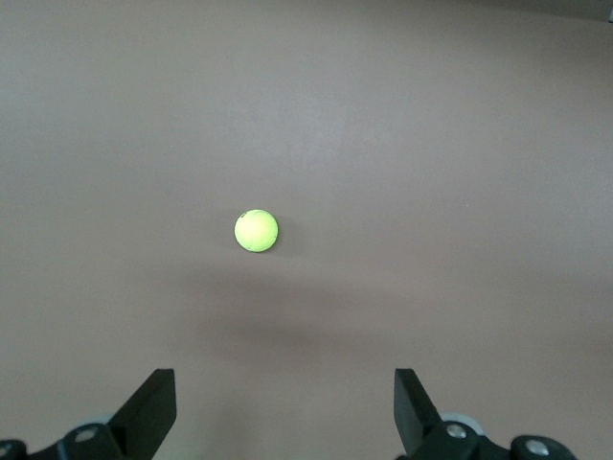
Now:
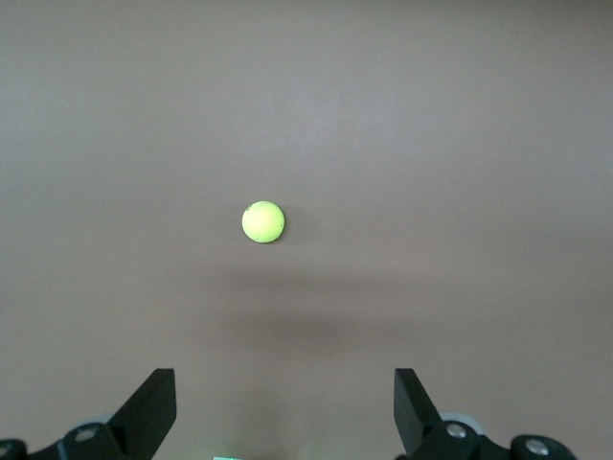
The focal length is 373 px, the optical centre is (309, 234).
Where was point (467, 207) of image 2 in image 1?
[459, 236]
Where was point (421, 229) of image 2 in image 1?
[413, 253]
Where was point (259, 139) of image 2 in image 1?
[260, 146]
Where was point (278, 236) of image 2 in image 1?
[270, 246]
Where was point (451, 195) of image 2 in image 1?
[445, 222]
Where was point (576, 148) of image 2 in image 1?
[566, 189]
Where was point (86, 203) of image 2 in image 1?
[71, 192]
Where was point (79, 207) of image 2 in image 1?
[63, 195]
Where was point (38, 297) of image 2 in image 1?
[6, 286]
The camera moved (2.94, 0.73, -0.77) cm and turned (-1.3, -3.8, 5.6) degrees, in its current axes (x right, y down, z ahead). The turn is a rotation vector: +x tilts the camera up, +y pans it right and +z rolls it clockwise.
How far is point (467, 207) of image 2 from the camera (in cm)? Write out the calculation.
Match in image 1: (459, 236)
Lens distortion: small
Without the rotation = (459, 236) rotated by (1.3, 3.8, -5.6) degrees = (488, 211)
Parallax in x = 488 − 467 = 21 px
Pixels from centre = 488 − 309 = 179 px
Depth = (focal length × move right − pixels from centre × move ahead) ÷ parallax = (373 × 2.94 − 179 × (-0.77)) ÷ 21 = (1096.62 − (-137.83)) ÷ 21 = 1234.45 ÷ 21 = 58.8 cm
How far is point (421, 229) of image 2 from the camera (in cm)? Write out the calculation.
Match in image 1: (413, 253)
Lens distortion: small
Without the rotation = (413, 253) rotated by (1.3, 3.8, -5.6) degrees = (441, 233)
Parallax in x = 441 − 421 = 20 px
Pixels from centre = 441 − 309 = 132 px
Depth = (focal length × move right − pixels from centre × move ahead) ÷ parallax = (373 × 2.94 − 132 × (-0.77)) ÷ 20 = (1096.62 − (-101.64)) ÷ 20 = 1198.26 ÷ 20 = 59.9 cm
